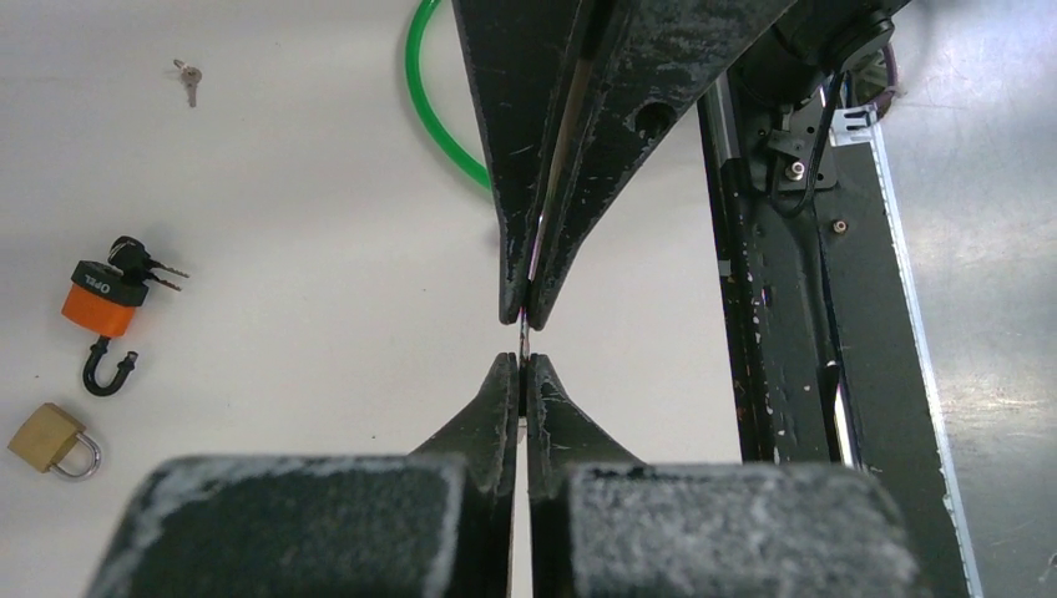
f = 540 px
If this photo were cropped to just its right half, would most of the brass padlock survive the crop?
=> no
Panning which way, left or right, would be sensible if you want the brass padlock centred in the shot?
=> left
